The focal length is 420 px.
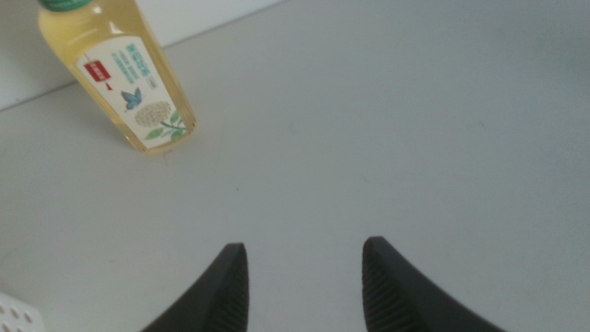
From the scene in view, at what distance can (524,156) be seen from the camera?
35.5cm

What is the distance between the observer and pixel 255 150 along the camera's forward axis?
378 millimetres

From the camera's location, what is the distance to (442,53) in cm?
41.8

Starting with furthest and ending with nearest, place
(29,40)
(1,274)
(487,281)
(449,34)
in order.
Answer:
(449,34)
(29,40)
(1,274)
(487,281)

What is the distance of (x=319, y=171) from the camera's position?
0.362 metres

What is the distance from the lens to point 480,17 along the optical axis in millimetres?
439

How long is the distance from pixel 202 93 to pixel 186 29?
0.075 meters

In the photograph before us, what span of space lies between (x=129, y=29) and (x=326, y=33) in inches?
8.68

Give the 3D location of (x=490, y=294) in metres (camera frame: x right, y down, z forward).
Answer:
(0.141, 0.093, 0.302)

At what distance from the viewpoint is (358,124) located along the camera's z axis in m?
0.383

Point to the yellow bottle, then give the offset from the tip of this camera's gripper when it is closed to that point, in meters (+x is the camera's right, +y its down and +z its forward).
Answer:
(118, 76), offset (-0.132, -0.096, 0.185)

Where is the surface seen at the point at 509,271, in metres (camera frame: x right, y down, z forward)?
(0.158, 0.078, 0.308)

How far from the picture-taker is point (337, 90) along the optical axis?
1.328 ft

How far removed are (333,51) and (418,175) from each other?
0.163 metres

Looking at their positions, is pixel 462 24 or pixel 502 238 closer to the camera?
pixel 502 238

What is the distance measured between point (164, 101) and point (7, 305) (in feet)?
0.596

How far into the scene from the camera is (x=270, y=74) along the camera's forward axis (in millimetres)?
422
